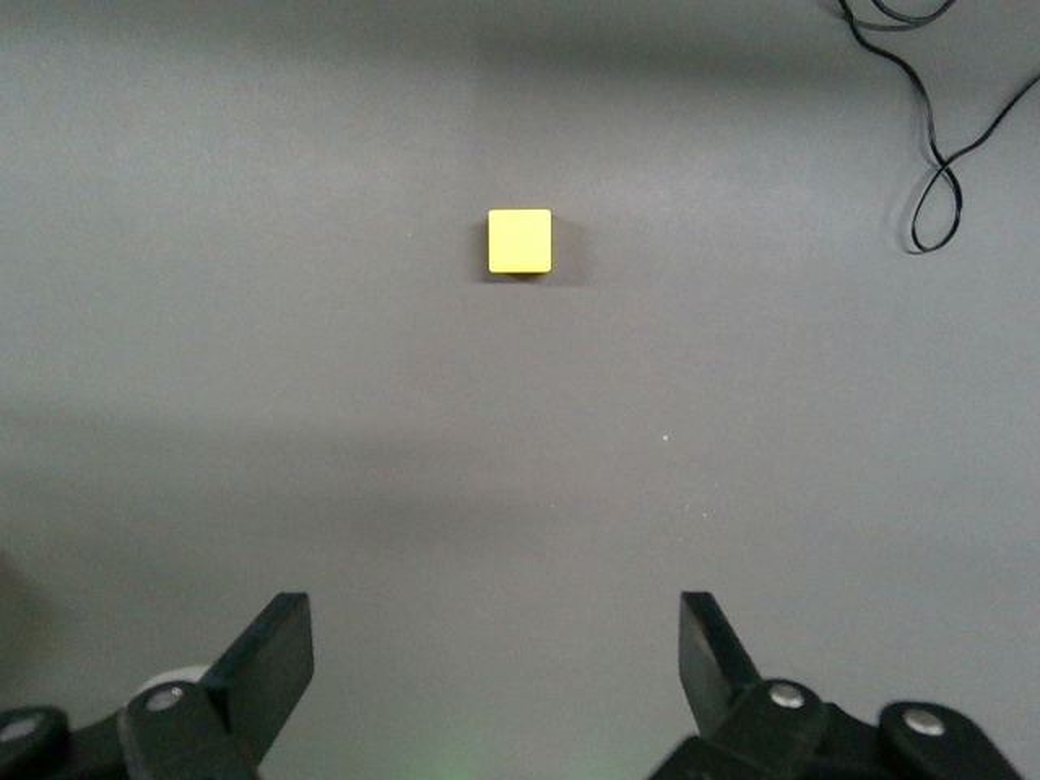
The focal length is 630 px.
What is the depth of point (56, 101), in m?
0.551
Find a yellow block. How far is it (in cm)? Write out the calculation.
Pixel: (517, 231)
Endpoints: (520, 210), (520, 273)
Size in the image = 273 - 210 = 63 px
Actual size ≈ 5.0 cm
Depth = focal length × actual size / size in the image = 630 × 5.0 / 63 = 50.0 cm
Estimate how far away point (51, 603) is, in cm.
65.2
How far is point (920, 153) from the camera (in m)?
0.530
